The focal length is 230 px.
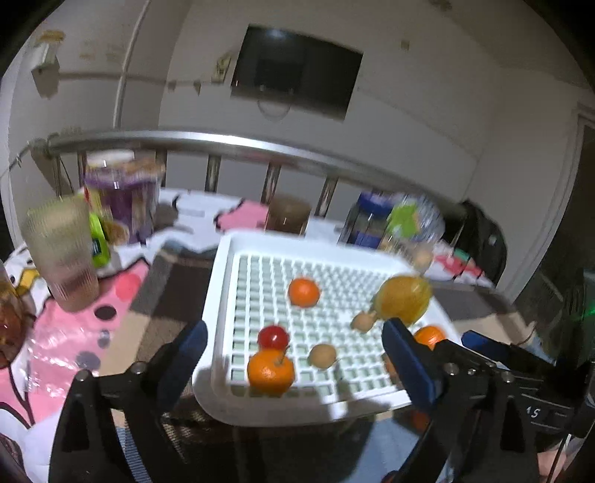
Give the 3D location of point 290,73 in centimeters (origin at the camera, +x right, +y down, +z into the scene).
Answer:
(-1.8, -112.5, 107.5)

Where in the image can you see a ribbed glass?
(61, 252)

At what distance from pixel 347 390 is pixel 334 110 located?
5.218 ft

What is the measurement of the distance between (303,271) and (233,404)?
0.21 metres

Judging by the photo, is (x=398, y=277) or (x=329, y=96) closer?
(x=398, y=277)

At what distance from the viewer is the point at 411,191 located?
563 millimetres

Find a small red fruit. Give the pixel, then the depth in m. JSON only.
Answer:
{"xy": [273, 337], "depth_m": 0.189}

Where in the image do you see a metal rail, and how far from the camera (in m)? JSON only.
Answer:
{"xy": [222, 141], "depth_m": 0.444}

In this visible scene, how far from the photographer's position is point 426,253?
44.2 cm

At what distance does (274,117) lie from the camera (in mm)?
1309

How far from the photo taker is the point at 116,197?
0.23 m

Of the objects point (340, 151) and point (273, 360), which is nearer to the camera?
point (273, 360)

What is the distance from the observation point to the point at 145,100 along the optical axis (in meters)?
0.92

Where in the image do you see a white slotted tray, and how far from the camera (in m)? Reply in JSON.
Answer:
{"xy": [222, 282], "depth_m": 0.232}

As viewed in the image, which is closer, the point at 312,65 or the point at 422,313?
the point at 422,313

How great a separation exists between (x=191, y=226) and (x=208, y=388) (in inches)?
11.68

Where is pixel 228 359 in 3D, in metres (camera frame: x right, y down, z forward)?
(-0.059, 0.093, 0.185)

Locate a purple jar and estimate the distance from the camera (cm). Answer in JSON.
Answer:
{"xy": [122, 193], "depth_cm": 22.7}

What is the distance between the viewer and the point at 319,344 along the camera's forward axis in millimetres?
200

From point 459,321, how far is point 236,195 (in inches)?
59.56

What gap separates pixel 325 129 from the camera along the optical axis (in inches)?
54.36

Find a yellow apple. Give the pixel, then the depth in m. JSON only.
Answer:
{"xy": [404, 297], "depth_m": 0.244}

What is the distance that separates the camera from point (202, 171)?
1416 millimetres
